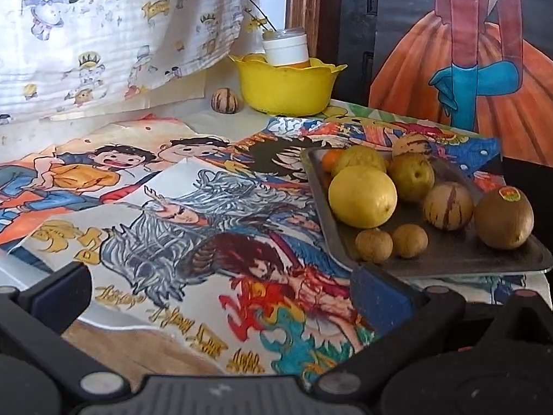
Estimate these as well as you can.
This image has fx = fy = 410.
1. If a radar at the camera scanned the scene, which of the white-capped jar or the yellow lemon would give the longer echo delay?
the white-capped jar
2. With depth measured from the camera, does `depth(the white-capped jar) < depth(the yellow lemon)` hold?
no
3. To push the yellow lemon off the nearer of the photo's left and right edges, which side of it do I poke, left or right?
left
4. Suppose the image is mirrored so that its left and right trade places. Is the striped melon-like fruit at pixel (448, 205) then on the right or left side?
left
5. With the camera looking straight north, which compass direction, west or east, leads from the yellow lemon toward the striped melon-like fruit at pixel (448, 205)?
east
